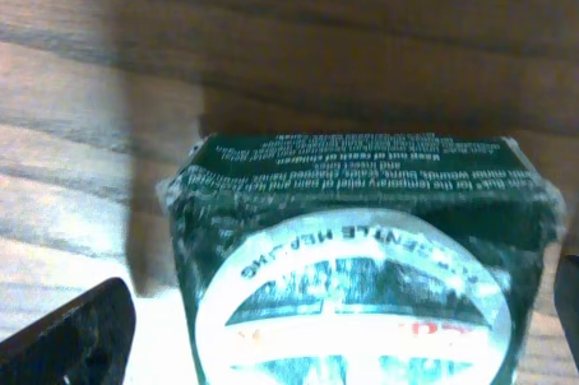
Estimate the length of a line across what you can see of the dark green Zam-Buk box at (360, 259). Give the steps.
Physical span ≈ 5.9 cm
Edge pixels: (176, 259), (542, 259)
Span in pixels = 542 - 176 = 366 px
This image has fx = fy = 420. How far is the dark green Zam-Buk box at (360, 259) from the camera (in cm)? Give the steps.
Distance from the camera = focal length * physical span / span in pixels = 420 * 5.9 / 366 = 6.8 cm
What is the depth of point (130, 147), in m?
0.087
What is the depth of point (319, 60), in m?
0.079
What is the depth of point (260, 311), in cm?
6.6
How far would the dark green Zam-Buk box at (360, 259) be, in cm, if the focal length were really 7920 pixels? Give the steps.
Distance from the camera = focal length * physical span / span in pixels = 7920 * 5.9 / 366 = 127.7 cm
